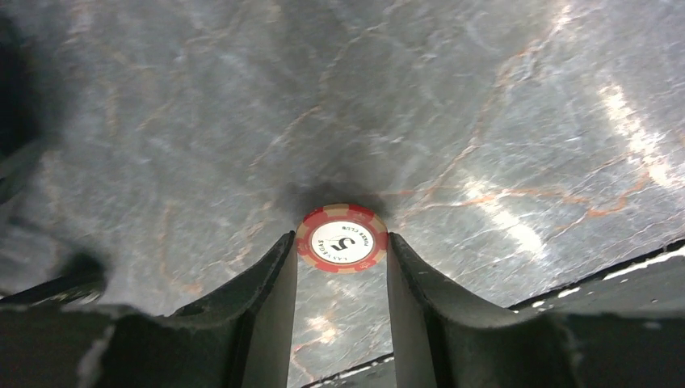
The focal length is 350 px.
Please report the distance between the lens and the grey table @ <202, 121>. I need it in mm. about 124 millimeters
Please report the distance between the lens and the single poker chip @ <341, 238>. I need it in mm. about 147 millimeters
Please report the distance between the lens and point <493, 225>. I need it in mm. about 152 millimeters
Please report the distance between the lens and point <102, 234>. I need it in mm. about 169 millimeters
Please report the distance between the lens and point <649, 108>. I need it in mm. about 113 millimeters
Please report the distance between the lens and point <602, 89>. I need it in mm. about 109 millimeters
